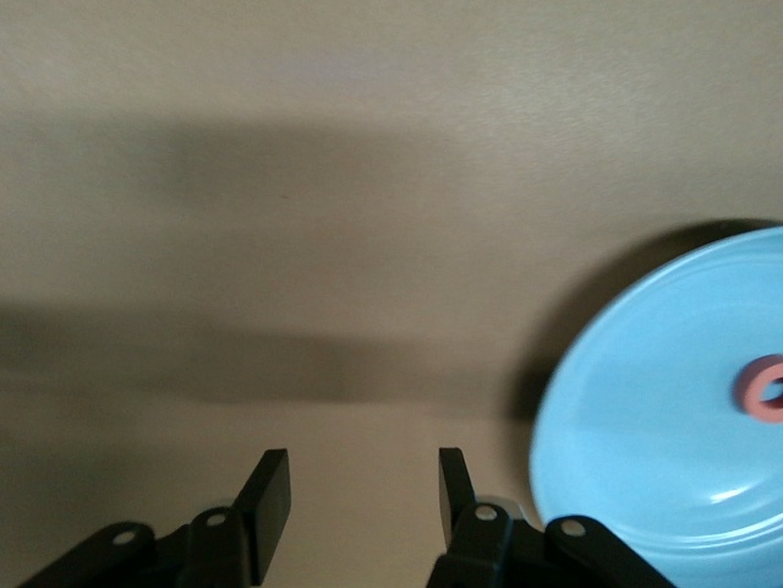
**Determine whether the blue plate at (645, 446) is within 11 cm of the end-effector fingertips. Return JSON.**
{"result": false}

